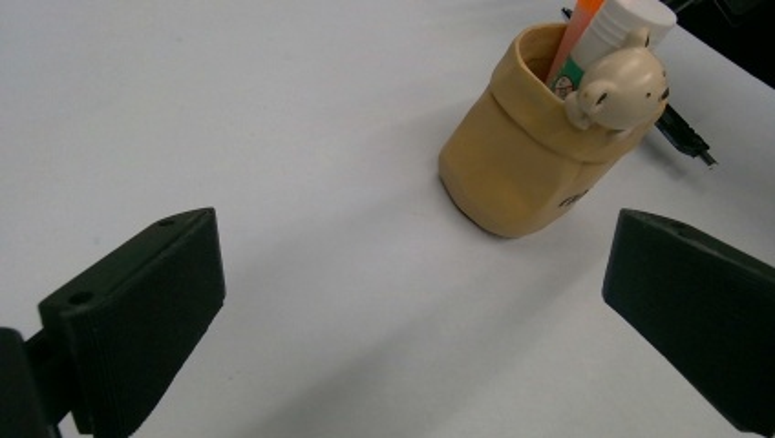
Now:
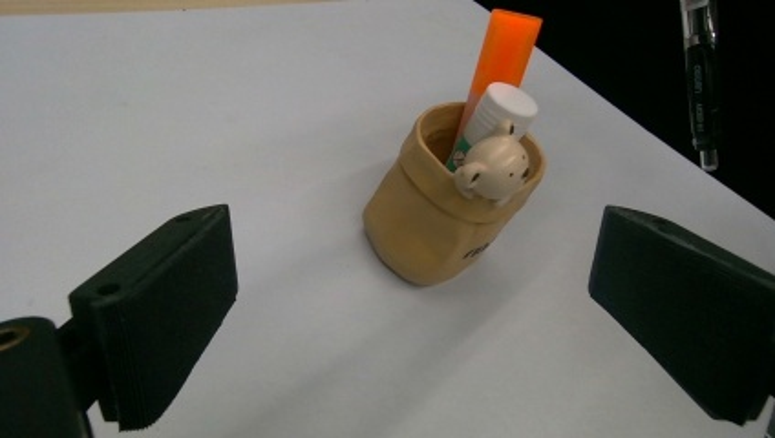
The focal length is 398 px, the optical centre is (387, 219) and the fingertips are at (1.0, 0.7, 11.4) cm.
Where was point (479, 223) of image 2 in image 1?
[587, 162]
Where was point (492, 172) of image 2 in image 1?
[624, 92]
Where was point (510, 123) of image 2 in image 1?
[647, 31]
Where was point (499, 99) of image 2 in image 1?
[628, 5]
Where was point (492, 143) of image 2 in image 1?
[622, 57]
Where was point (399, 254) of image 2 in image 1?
[482, 202]
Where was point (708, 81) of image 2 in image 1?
out of view
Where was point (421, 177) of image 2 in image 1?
[519, 107]
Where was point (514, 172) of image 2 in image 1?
[652, 92]
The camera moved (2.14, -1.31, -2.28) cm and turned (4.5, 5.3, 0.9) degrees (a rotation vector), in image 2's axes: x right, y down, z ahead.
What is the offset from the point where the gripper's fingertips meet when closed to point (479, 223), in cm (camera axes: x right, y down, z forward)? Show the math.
In image 1: (587, 162)
Lens distortion: small
With the camera's turn undone = (587, 162) rotated by (-4.5, -5.3, -0.9) degrees = (541, 193)
Shift in x = 541 − 479 = 62 px
Pixels from centre = 541 − 387 = 154 px
Depth = (focal length × move right − pixels from centre × move ahead) ÷ shift = (398 × 2.14 − 154 × (-2.28)) ÷ 62 = (851.72 − (-351.12)) ÷ 62 = 1202.84 ÷ 62 = 19.4 cm
Right of the camera = (x − centre x) × depth ÷ focal length = (479 − 387) × 19.4 ÷ 398 = 4.5 cm
Down from the camera = (y − centre y) × depth ÷ focal length = (223 − 219) × 19.4 ÷ 398 = 0.2 cm
Offset = (right, down, depth) − fingertips = (4.5, 0.2, 19.4) − (1.0, 0.7, 11.4) = (3.5, -0.5, 8.0) cm
If I closed now, would that point be between the fingertips? no
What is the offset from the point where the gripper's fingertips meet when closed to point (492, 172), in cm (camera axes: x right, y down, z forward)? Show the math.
In image 1: (624, 92)
Lens distortion: small
With the camera's turn undone = (624, 92) rotated by (-4.5, -5.3, -0.9) degrees = (571, 128)
Shift in x = 571 − 492 = 79 px
Pixels from centre = 571 − 387 = 184 px
Depth = (focal length × move right − pixels from centre × move ahead) ÷ shift = (398 × 2.14 − 184 × (-2.28)) ÷ 79 = (851.72 − (-419.52)) ÷ 79 = 1271.24 ÷ 79 = 16.1 cm
Right of the camera = (x − centre x) × depth ÷ focal length = (492 − 387) × 16.1 ÷ 398 = 4.2 cm
Down from the camera = (y − centre y) × depth ÷ focal length = (172 − 219) × 16.1 ÷ 398 = -1.9 cm
Offset = (right, down, depth) − fingertips = (4.2, -1.9, 16.1) − (1.0, 0.7, 11.4) = (3.2, -2.6, 4.7) cm
If I closed now, would that point be between the fingertips? no
